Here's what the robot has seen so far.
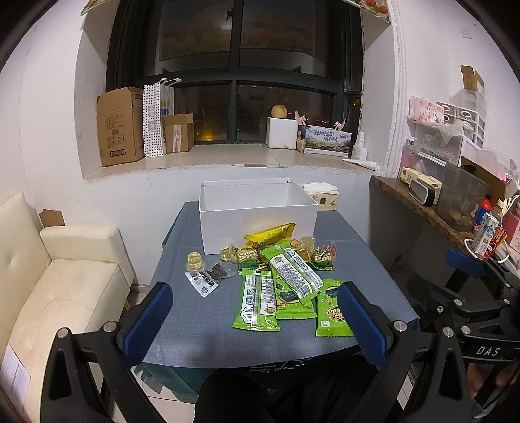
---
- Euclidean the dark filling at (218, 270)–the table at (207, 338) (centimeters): 15.6
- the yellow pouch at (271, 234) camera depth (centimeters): 45.6
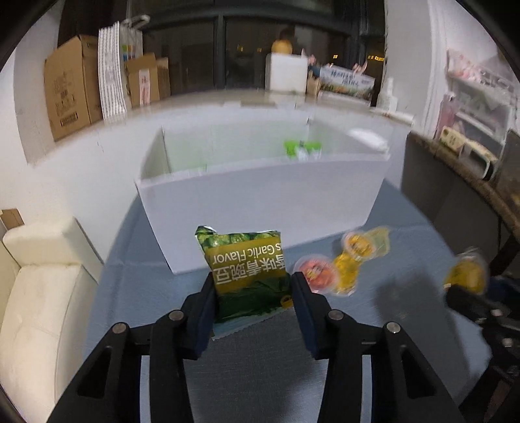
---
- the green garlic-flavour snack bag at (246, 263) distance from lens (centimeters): 11.1
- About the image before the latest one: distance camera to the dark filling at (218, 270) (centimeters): 41.8
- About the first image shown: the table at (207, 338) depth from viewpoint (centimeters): 29.3
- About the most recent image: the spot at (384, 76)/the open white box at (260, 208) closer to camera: open white box at (260, 208)
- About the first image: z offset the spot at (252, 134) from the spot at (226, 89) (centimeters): 18.5
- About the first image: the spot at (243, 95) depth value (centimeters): 107.5
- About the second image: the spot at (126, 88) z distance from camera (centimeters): 50.4
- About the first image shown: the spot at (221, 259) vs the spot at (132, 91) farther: spot at (132, 91)
